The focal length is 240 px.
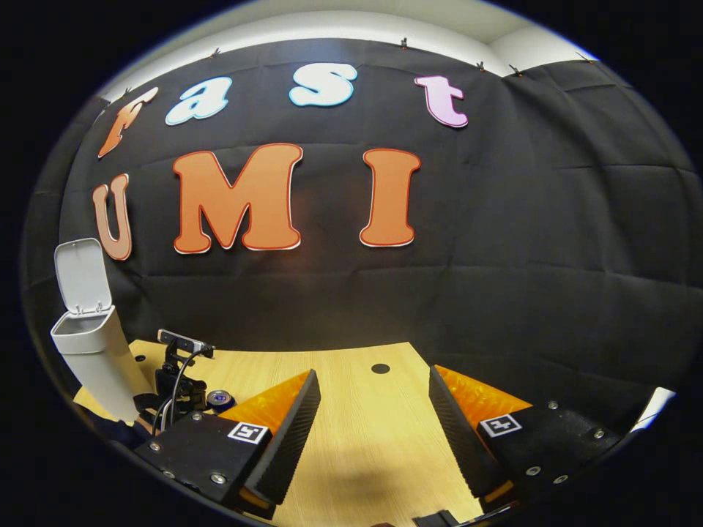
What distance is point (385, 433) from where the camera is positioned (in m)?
0.35

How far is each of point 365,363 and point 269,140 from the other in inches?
29.44

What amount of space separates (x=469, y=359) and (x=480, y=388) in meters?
0.83

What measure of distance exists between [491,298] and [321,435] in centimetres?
70.8

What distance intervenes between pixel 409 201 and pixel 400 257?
0.596 ft

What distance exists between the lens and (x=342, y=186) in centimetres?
58.0

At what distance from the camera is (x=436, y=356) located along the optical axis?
2.563ft

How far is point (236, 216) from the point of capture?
0.54 metres

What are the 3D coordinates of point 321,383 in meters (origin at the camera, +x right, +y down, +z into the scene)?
(-0.079, 0.346, 0.527)

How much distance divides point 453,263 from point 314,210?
1.502ft

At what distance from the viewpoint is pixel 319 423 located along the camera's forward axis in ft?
1.25

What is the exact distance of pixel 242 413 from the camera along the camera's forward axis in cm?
8.6

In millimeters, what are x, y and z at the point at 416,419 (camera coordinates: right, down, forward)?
(131, 371, 380)

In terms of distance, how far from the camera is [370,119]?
55.5cm

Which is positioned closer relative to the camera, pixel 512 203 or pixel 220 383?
pixel 220 383

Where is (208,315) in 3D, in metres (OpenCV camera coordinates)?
(-0.432, 0.173, 0.601)

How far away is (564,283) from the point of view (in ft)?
1.76

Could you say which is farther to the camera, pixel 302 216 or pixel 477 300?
pixel 477 300

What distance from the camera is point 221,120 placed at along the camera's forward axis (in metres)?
0.48

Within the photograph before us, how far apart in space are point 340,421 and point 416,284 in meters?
0.48
